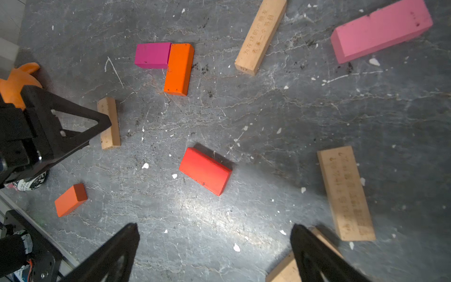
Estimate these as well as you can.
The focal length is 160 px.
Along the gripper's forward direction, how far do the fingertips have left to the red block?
89 mm

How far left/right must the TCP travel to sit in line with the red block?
left 15 mm

